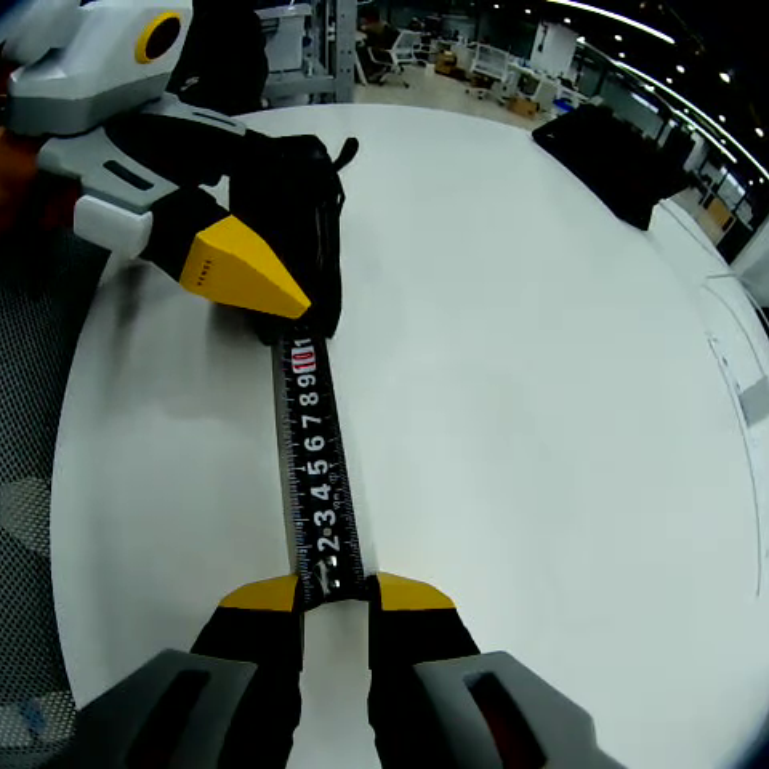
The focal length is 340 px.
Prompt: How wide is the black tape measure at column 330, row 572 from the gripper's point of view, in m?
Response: Best guess: 0.024 meters.

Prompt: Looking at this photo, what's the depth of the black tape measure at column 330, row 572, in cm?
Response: I'd say 10.5 centimeters.

